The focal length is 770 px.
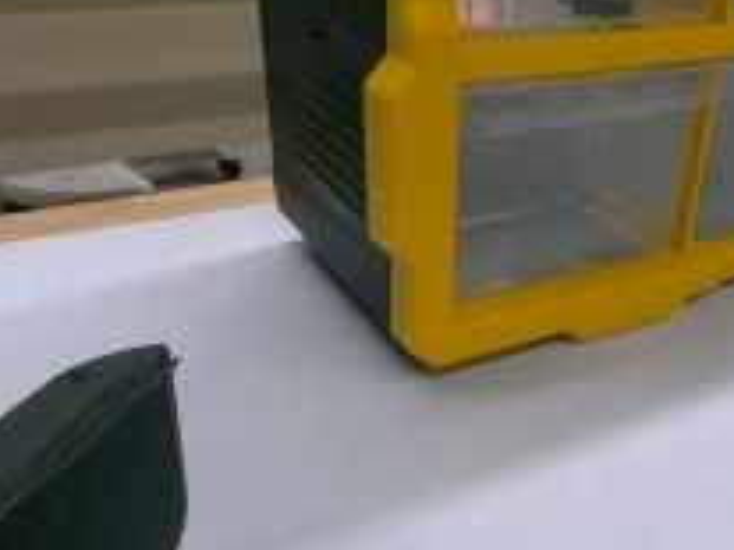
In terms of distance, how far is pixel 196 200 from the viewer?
0.505m

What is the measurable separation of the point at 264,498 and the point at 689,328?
191 mm

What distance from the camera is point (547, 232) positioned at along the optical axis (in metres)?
0.292

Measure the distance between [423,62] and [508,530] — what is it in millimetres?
137

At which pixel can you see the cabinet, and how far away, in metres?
(696, 115), 0.295 metres

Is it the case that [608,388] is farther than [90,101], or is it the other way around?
[90,101]

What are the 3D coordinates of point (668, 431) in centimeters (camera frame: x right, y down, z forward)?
(10.4, 5.4, 25.2)

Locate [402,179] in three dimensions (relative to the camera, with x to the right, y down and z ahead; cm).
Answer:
(1.1, -2.9, 23.8)

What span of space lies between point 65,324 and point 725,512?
260 millimetres

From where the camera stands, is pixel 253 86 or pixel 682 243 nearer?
pixel 682 243

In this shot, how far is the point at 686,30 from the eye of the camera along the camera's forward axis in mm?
270

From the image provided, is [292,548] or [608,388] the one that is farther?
[608,388]

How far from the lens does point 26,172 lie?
1.366 metres

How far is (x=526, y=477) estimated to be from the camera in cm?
23.5

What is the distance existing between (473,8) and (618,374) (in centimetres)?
14.2

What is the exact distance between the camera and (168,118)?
1.429 meters

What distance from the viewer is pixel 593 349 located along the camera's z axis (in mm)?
300

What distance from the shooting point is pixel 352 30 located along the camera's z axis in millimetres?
263
